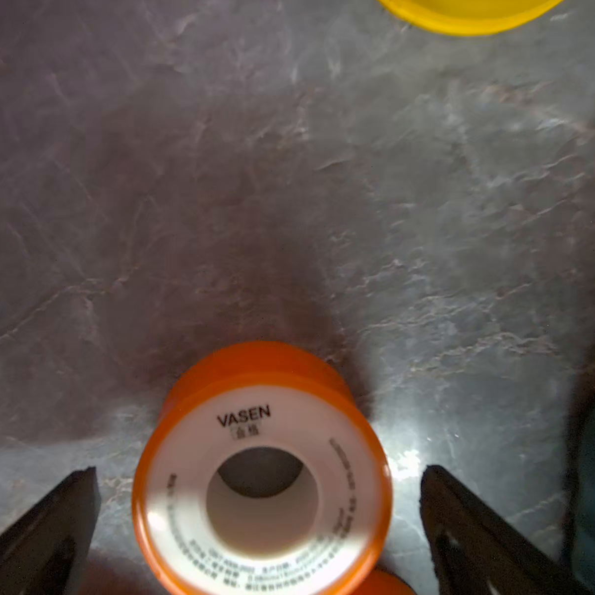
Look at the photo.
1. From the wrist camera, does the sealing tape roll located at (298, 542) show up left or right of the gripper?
right
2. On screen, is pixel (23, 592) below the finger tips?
yes
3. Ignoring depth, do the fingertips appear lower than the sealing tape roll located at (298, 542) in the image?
no
